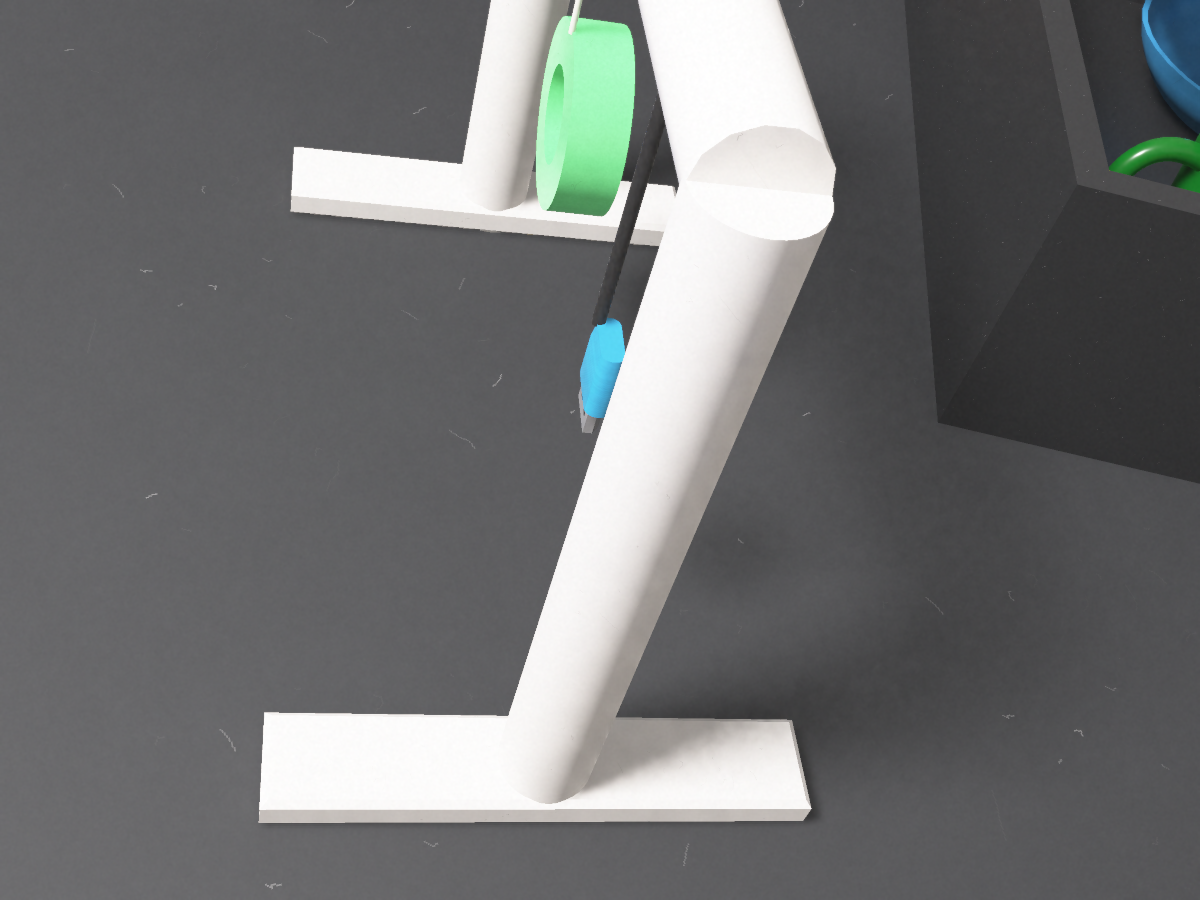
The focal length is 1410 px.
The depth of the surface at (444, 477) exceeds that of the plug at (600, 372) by 11.8 centimeters.
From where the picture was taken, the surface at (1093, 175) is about 47.4 centimeters away.
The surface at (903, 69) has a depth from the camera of 72.8 centimeters.
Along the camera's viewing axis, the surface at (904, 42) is 74.6 centimeters out.
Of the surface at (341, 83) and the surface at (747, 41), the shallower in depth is the surface at (747, 41).
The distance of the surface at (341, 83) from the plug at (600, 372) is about 31.0 centimeters.
